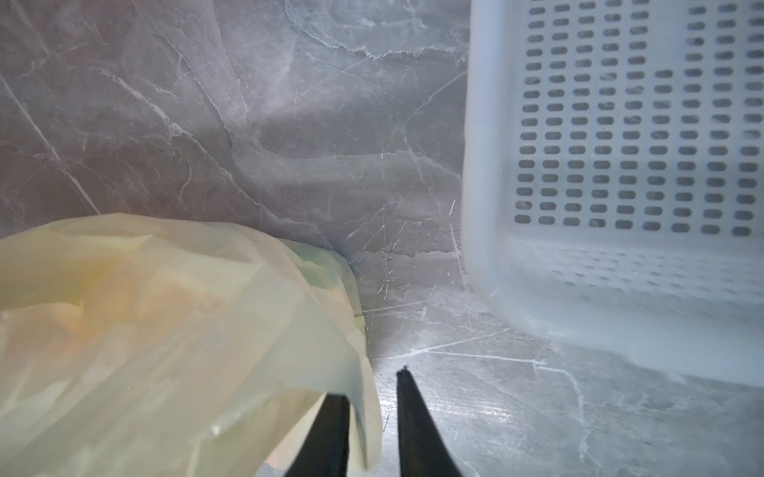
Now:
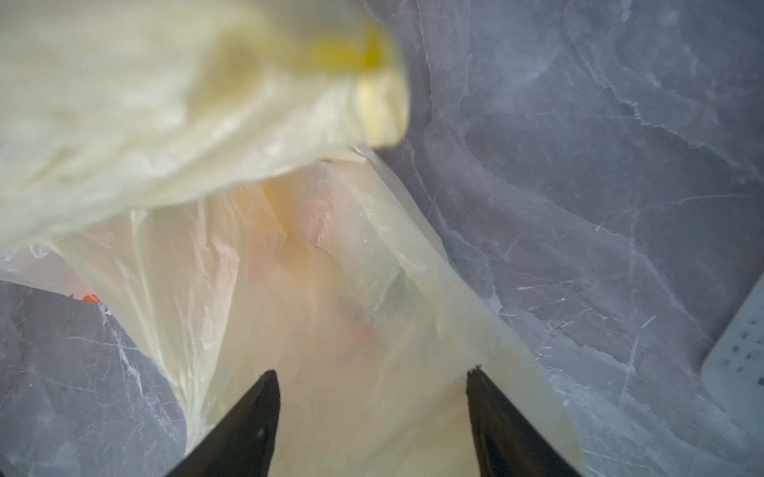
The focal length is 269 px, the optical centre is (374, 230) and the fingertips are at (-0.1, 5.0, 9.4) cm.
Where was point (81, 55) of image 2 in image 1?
out of view
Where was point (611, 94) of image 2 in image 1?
[344, 49]
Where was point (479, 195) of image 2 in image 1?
[289, 180]
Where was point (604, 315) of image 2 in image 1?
[418, 221]
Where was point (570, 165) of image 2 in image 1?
[340, 119]
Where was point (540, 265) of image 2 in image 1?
[355, 208]
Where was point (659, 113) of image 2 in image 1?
[383, 43]
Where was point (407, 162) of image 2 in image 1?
[229, 185]
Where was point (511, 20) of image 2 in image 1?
[254, 38]
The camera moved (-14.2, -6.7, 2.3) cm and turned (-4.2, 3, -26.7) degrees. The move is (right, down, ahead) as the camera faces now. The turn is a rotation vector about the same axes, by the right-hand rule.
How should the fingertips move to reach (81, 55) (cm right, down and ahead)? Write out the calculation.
Same point in image 1: out of view, so can't triangulate
Depth ≈ 7.8 cm
Right of the camera ≈ -8.5 cm
Down from the camera ≈ -4.8 cm
Offset = (right, down, depth) − fingertips = (-8.5, -4.8, 7.8) − (-0.1, 5.0, 9.4) = (-8.4, -9.8, -1.6) cm
Would the fingertips close on that exact spot? no
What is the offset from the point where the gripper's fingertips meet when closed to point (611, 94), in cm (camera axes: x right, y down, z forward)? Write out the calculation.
Same point in image 1: (344, 49)
Lens distortion: small
Corrected for the turn = (344, 49) rotated by (4.2, -3, 26.7) degrees = (422, 23)
Disparity in x = 422 − 611 = -189 px
Pixels from centre = 422 − 374 = 48 px
Depth = (focal length × move right − pixels from centre × move ahead) / disparity = (269 × (-14.2) − 48 × 2.3) / (-189) = (-3819.8 − 110.4) / (-189) = -3930.2 / (-189) = 20.8 cm
Right of the camera ≈ 18.5 cm
Down from the camera ≈ -10.0 cm
Offset = (right, down, depth) − fingertips = (18.5, -10.0, 20.8) − (-0.1, 5.0, 9.4) = (18.6, -15.0, 11.4) cm
Would the fingertips close on that exact spot? no
